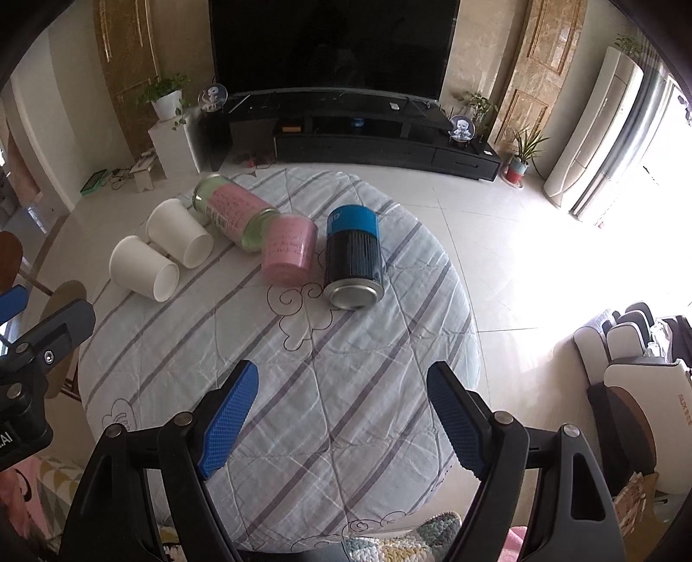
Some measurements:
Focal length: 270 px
Tell me the x, y and z of the small pink cup as seen from the camera, in centimetres, with x right, y down, z forward.

[-5.5, -5.1, 27.9]

